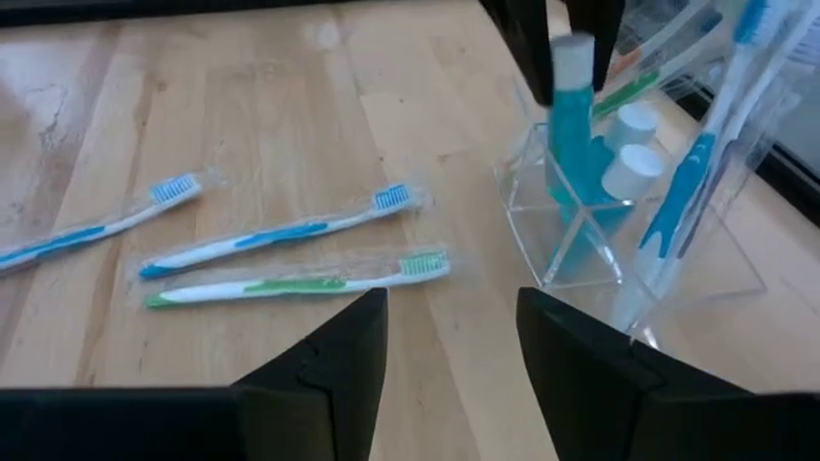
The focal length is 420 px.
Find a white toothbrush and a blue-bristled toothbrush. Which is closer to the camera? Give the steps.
White toothbrush: pixel (423, 268), depth ≈ 25.9 cm
Blue-bristled toothbrush: pixel (400, 197), depth ≈ 29.5 cm
Compare the depths: 25.9 < 29.5
Closer to the camera: white toothbrush
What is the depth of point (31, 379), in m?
0.22
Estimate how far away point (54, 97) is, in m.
0.37
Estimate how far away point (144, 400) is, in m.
0.04
